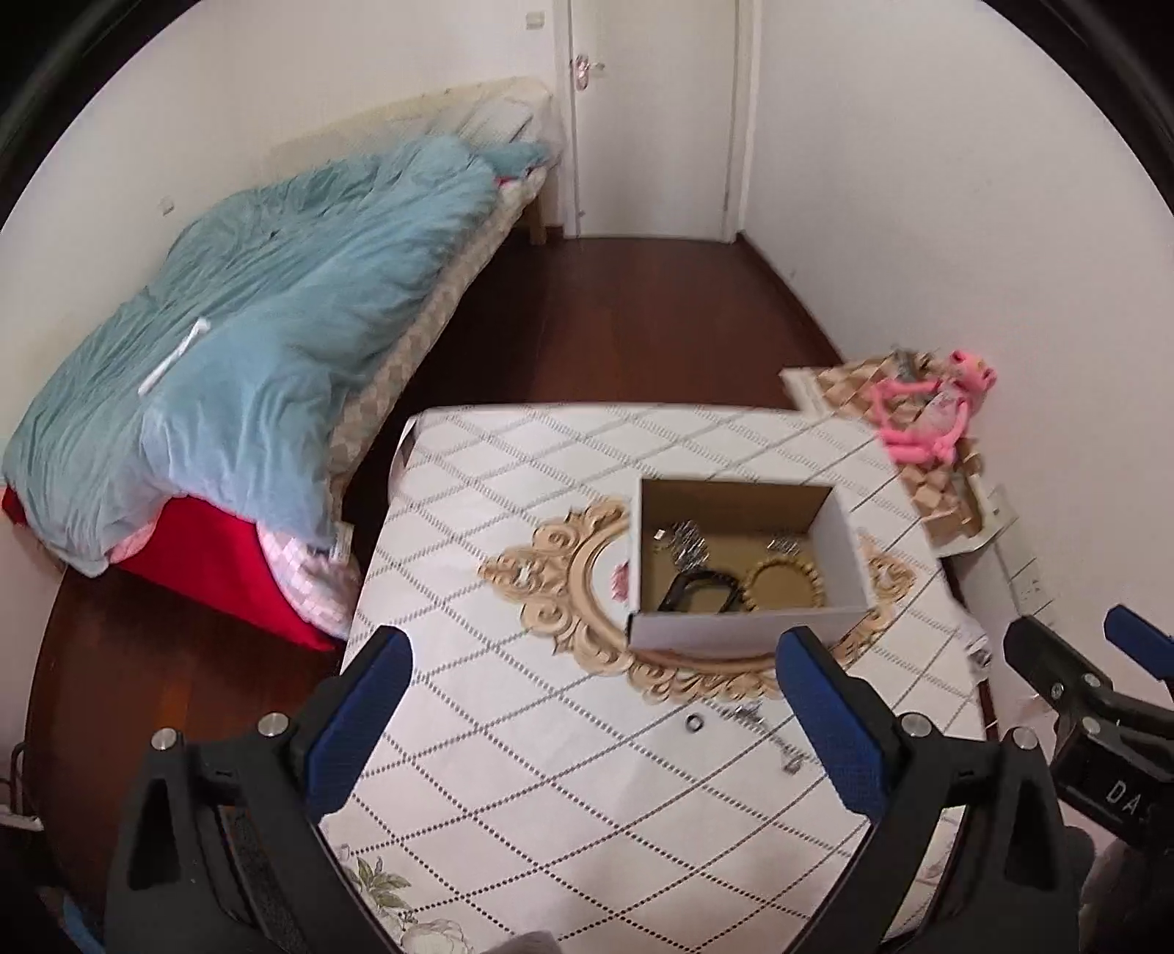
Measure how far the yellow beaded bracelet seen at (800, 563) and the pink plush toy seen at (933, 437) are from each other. ~0.610 meters
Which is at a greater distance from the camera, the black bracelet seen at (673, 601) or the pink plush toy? the pink plush toy
